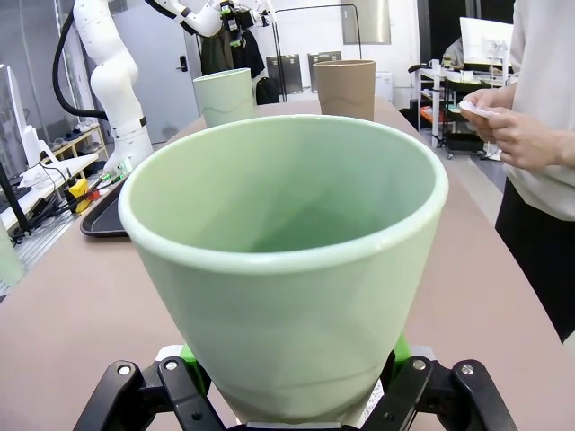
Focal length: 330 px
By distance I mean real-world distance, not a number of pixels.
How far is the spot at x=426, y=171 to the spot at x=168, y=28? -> 4308 millimetres or so.
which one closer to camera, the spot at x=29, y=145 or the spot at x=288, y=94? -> The nearer one is the spot at x=29, y=145.
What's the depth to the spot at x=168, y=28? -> Somewhere near 3310 millimetres.
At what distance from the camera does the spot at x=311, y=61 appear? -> The spot at x=311, y=61 sits about 3696 millimetres away.
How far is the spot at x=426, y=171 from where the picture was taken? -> Depth: 80 millimetres.
